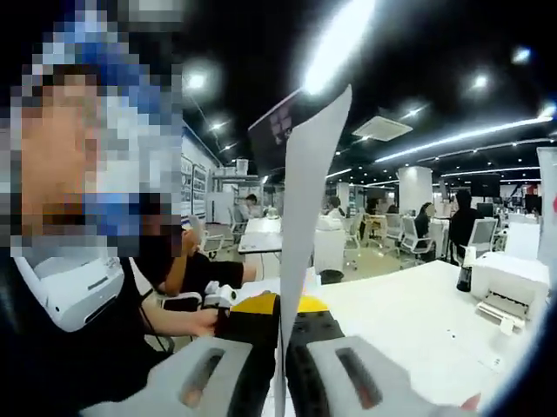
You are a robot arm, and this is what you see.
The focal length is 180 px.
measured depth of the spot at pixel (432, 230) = 7.9 feet
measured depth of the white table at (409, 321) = 1.2 feet
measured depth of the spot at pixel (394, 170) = 16.5 feet
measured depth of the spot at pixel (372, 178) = 16.7 feet
